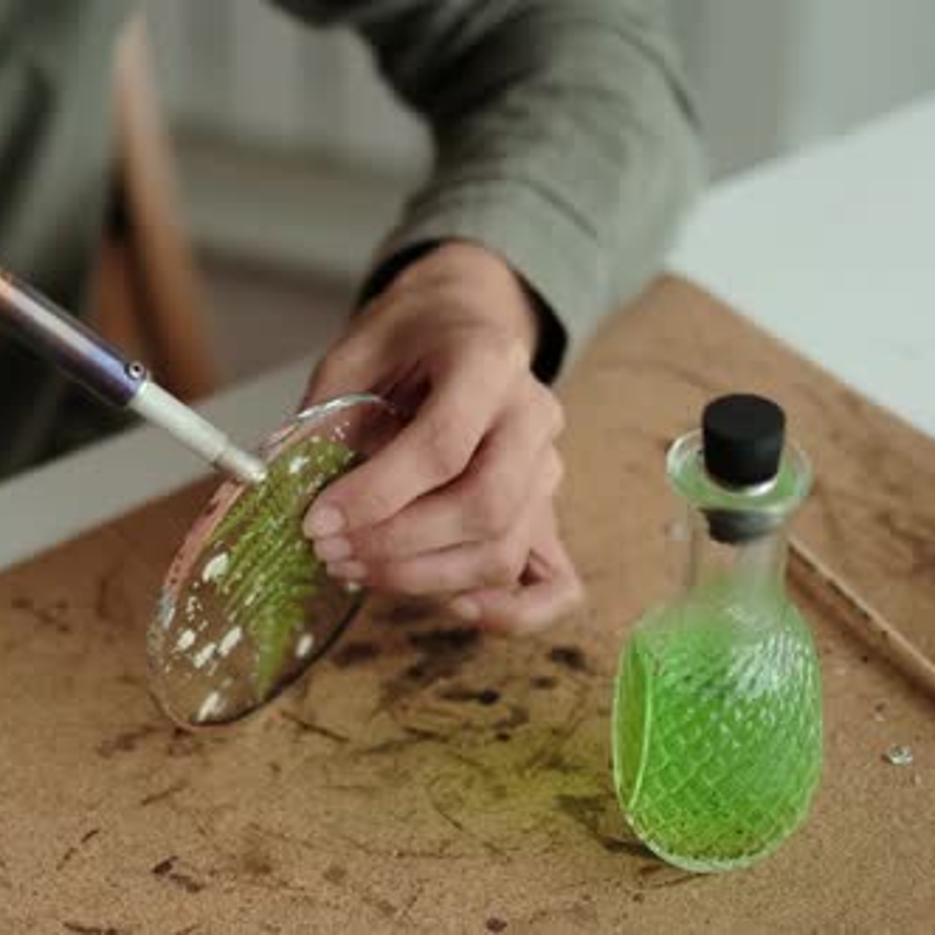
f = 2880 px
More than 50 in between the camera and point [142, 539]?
no
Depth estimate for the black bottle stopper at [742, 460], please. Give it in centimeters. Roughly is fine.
roughly 72 cm
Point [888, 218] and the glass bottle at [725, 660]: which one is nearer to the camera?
the glass bottle at [725, 660]
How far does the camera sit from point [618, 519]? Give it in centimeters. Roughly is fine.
roughly 90 cm
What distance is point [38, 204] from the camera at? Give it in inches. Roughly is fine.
roughly 43 in
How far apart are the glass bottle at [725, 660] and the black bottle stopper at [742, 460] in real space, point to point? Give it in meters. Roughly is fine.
roughly 0.07 m
